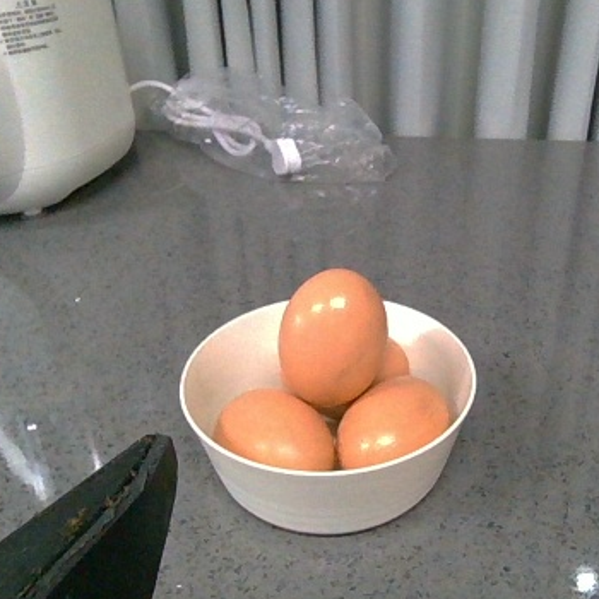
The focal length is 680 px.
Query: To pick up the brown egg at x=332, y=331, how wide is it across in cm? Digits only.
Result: 4.1
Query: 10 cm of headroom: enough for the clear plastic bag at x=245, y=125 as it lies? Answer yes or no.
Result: Yes
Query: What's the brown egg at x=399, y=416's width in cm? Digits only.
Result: 4.6
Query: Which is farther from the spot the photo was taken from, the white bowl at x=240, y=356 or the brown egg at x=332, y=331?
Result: white bowl
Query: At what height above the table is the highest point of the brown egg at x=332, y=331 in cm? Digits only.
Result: 8.2
